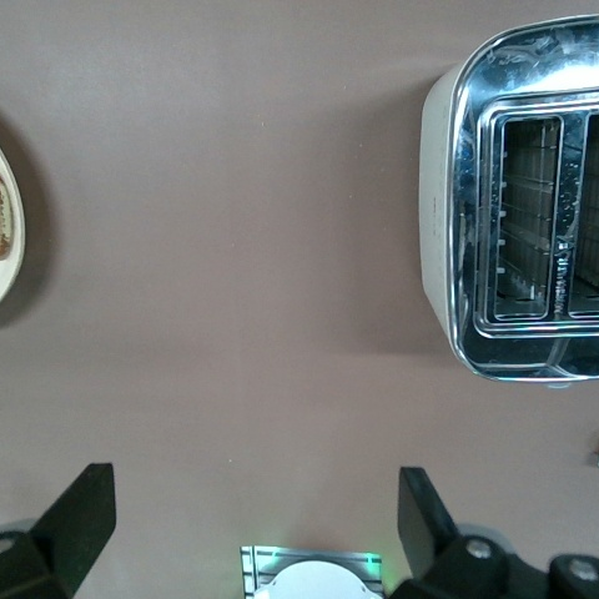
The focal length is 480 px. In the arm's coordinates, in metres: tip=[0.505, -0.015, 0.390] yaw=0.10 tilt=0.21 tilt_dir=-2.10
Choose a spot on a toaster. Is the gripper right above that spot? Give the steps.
Toaster: pixel (557, 200)
Where the gripper would land: (324, 254)
Gap right in the image ≈ 0.168 m
Gap up in the image ≈ 0.075 m
Image right, in the arm's axes = (cos(yaw), sin(yaw)) = (cos(0.10), sin(0.10)) = (0.995, 0.100)
Image up, in the arm's axes = (-sin(yaw), cos(yaw)) = (-0.100, 0.995)
Move = gap right × image right + gap up × image up = 0.168 × (0.995, 0.100) + 0.075 × (-0.100, 0.995) = (0.160, 0.091) m
Target = tip + move = (0.505, -0.015) + (0.160, 0.091) = (0.665, 0.076) m
Length of the move = √(0.160² + 0.091²) = 0.184 m
Lined up (within 0.02 m)? 0.184 ≥ 0.02, so no
